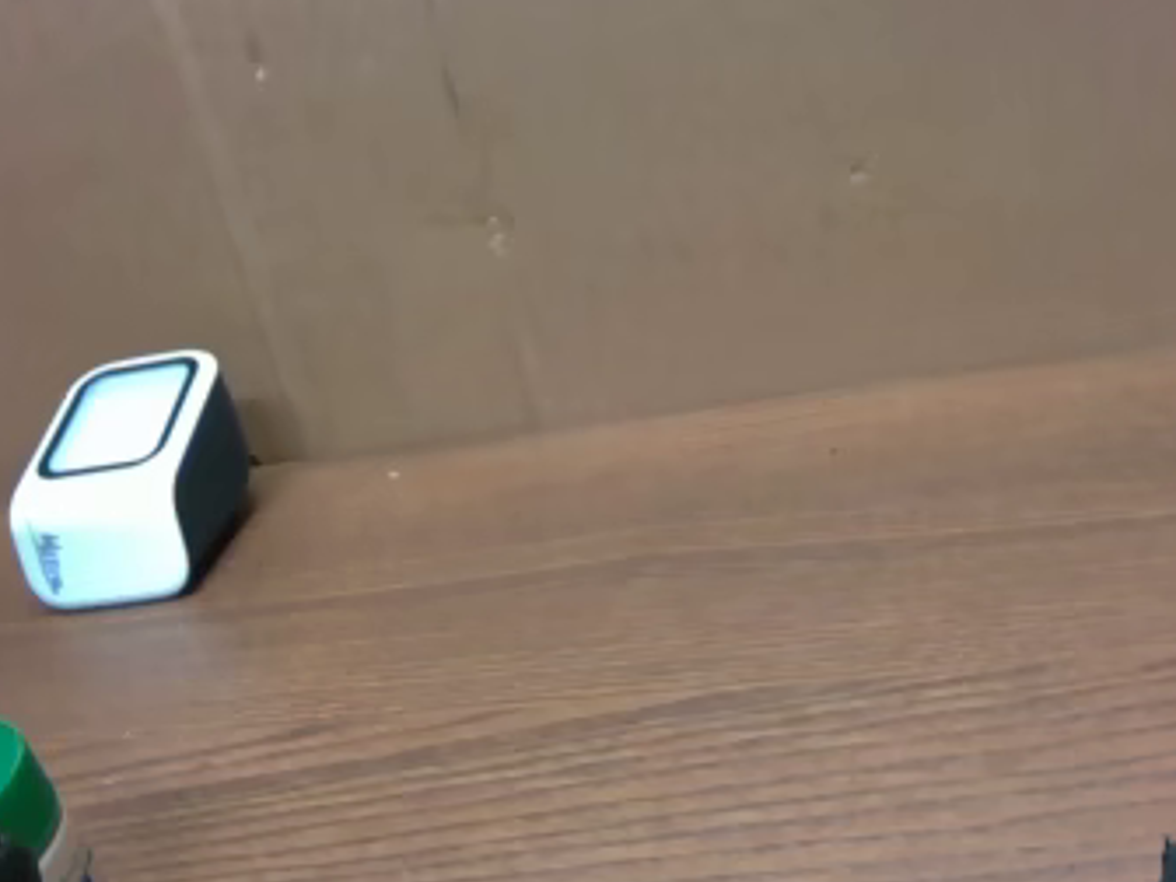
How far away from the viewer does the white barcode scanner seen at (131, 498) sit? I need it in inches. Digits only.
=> 21
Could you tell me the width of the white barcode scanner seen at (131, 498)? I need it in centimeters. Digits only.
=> 12
